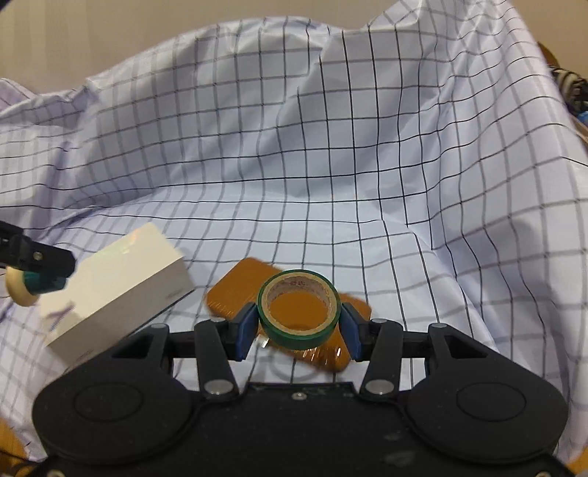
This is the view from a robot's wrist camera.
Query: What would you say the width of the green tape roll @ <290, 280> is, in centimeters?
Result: 3.7
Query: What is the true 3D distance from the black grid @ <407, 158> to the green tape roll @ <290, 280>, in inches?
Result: 11.0
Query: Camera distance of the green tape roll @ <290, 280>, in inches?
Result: 5.7
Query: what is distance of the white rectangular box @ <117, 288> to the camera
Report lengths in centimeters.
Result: 21.6
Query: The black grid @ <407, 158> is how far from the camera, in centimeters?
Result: 34.0
